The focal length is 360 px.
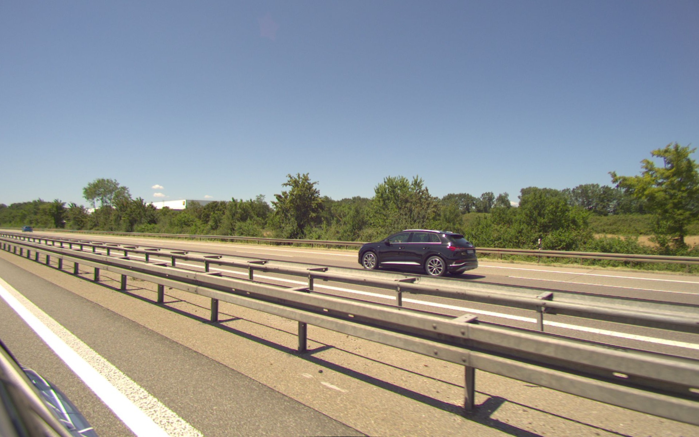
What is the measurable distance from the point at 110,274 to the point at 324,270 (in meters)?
7.03

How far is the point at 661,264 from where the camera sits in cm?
1846

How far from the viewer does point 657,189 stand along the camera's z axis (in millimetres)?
18665

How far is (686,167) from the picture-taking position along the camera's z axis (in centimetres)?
1867

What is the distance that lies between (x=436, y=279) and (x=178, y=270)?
8834 millimetres

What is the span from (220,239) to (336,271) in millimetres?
30293

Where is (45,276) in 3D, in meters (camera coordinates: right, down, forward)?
(-8.49, 1.65, 10.32)

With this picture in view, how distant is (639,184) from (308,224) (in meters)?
26.2

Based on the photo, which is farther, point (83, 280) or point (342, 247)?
point (342, 247)

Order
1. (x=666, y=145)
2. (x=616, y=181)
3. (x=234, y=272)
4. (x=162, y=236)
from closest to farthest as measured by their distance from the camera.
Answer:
(x=234, y=272)
(x=666, y=145)
(x=616, y=181)
(x=162, y=236)

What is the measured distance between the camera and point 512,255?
1053cm

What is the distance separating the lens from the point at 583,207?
2337 cm

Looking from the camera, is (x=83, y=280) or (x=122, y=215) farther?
(x=122, y=215)

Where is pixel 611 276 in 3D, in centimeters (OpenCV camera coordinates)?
(1056, 226, 1433)

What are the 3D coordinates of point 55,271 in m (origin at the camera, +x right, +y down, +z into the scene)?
(-9.29, 1.69, 11.68)

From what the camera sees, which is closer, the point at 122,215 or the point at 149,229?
the point at 149,229

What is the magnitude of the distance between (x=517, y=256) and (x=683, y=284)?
6487 millimetres

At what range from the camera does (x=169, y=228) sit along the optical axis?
2307 inches

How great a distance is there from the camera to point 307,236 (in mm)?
35273

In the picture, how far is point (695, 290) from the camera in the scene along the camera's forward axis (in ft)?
35.2

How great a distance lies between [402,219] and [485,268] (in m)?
18.3

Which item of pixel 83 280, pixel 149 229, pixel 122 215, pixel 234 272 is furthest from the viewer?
pixel 122 215

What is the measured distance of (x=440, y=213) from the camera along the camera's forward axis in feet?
92.8
